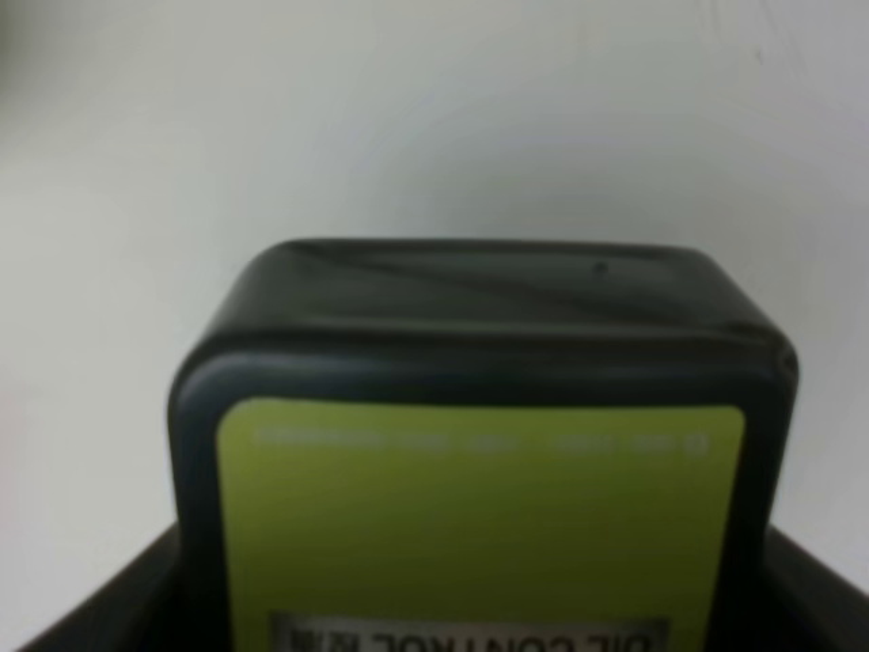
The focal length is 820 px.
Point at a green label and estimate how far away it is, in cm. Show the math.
Position in the image: (530, 516)
Endpoints: (224, 525), (725, 525)
Size in the image = 725 - 224 = 501 px
Physical size ≈ 5.0 cm
Depth = focal length * physical size / size in the image = 820 * 5.0 / 501 = 8.2 cm
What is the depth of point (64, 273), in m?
0.19
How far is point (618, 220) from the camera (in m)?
0.18
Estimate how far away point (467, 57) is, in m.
0.17
